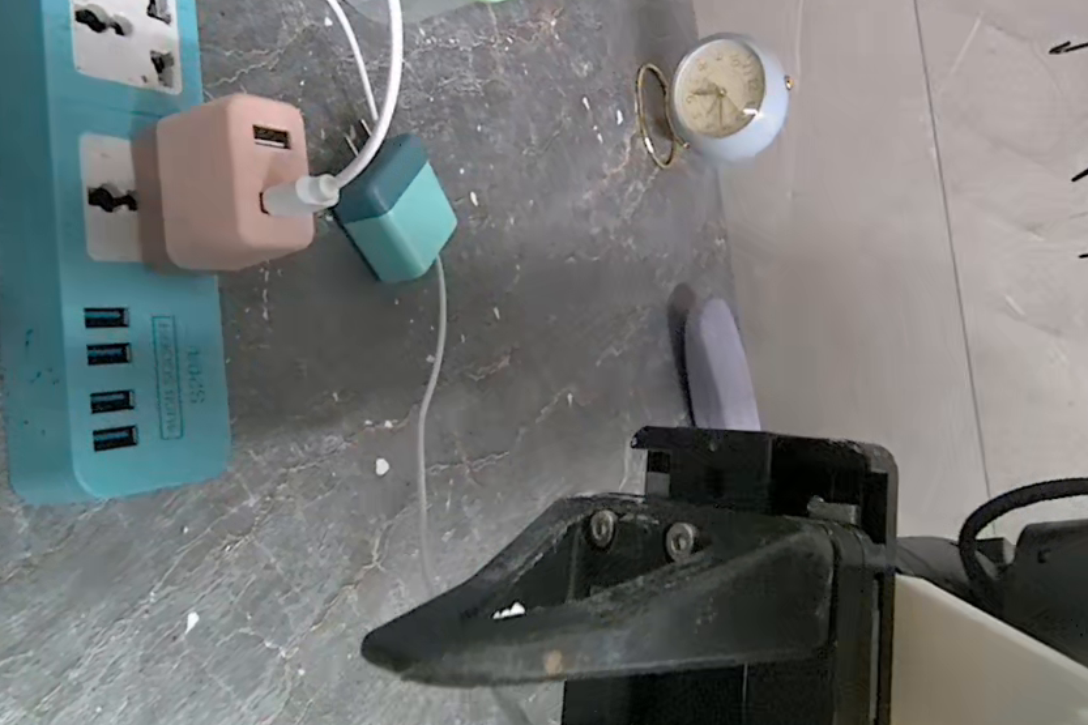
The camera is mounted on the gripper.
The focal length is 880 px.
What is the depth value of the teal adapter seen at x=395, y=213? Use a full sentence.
From the viewpoint of this photo, the teal adapter seen at x=395, y=213 is 35.7 cm away.
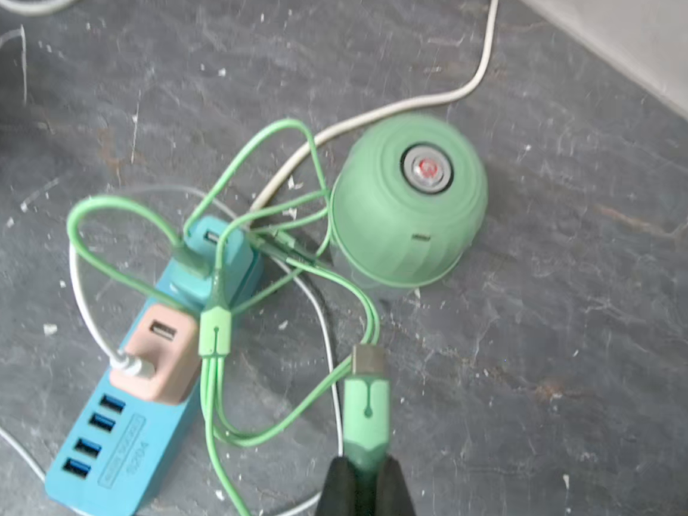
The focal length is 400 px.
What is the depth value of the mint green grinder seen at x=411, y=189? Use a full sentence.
From the viewpoint of this photo, the mint green grinder seen at x=411, y=189 is 20.1 cm away.
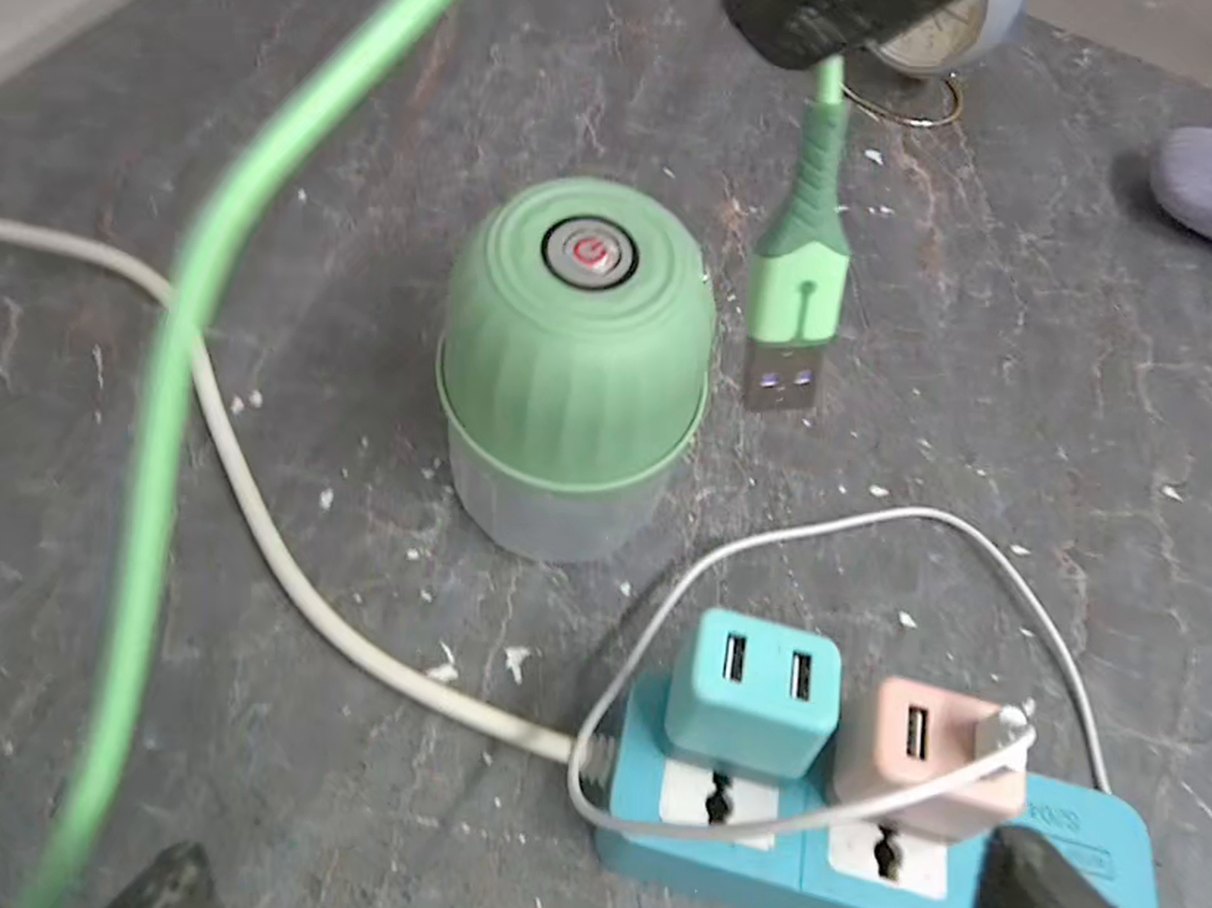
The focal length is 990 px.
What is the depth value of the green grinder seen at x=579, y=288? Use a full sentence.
From the viewpoint of this photo, the green grinder seen at x=579, y=288 is 28.4 cm away.
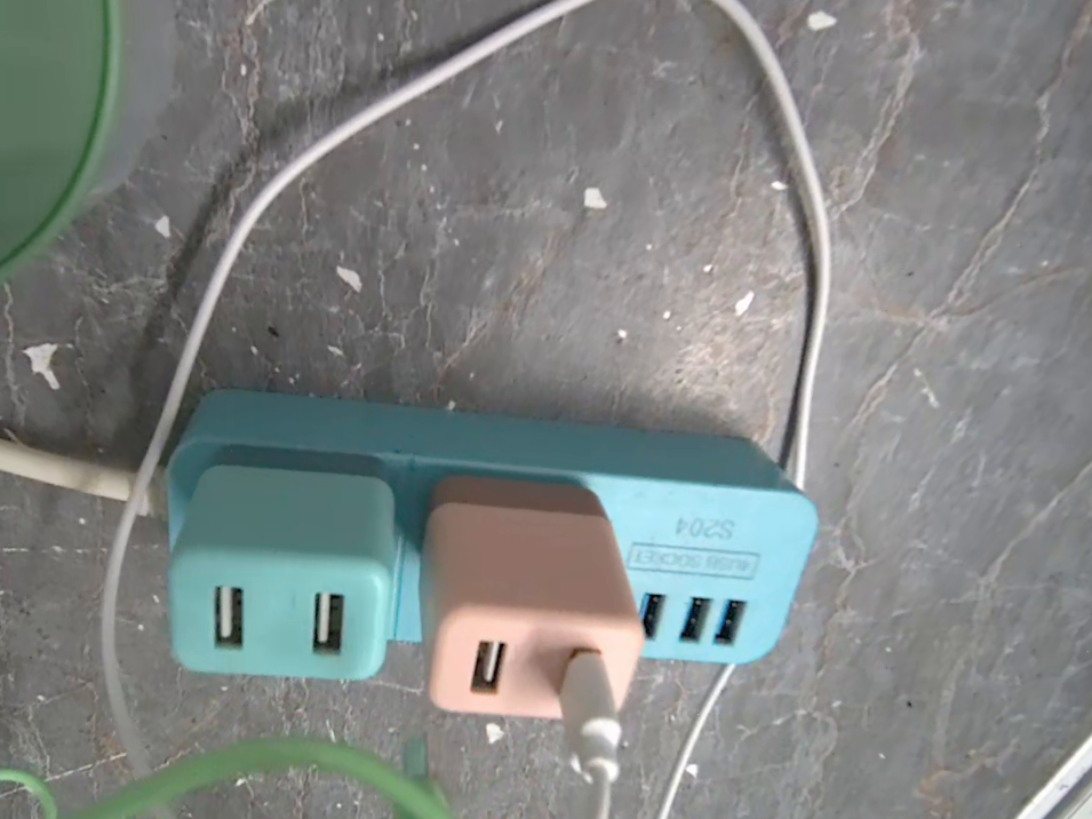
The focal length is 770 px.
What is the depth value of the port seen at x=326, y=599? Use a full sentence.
From the viewpoint of this photo, the port seen at x=326, y=599 is 14.1 cm away.
